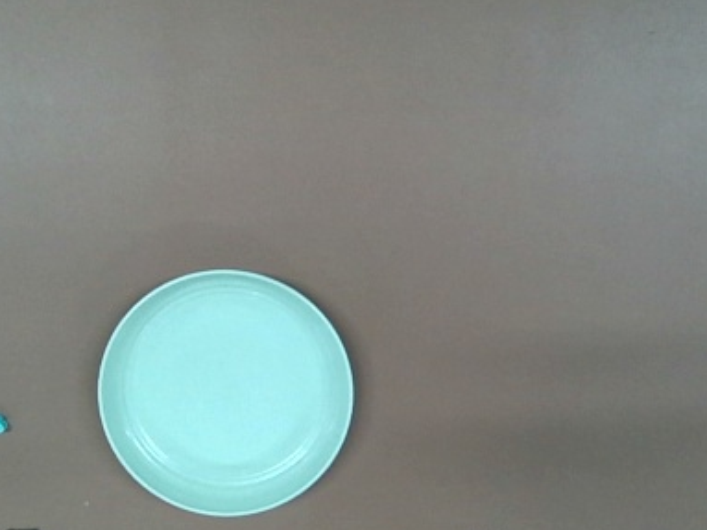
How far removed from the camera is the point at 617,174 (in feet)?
1.888

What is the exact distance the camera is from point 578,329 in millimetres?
586

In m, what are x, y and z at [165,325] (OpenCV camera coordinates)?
(-0.149, 0.048, 0.554)

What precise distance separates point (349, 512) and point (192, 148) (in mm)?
322

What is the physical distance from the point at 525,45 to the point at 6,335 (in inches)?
18.36

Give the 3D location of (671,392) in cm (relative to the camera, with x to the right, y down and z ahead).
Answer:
(25.9, 10.5, 59.6)

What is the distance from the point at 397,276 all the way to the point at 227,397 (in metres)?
0.167

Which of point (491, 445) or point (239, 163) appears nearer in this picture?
point (239, 163)

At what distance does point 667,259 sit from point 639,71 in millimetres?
149

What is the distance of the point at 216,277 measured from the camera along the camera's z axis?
1.779 feet

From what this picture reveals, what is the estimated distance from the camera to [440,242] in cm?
57.1

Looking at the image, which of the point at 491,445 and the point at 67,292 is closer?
the point at 67,292

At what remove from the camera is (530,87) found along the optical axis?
564 millimetres

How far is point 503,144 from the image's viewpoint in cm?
56.7

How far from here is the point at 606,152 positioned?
57.3 cm

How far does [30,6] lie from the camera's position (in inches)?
20.87

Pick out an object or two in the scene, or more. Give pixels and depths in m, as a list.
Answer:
- green plate [224, 394]: 0.566 m
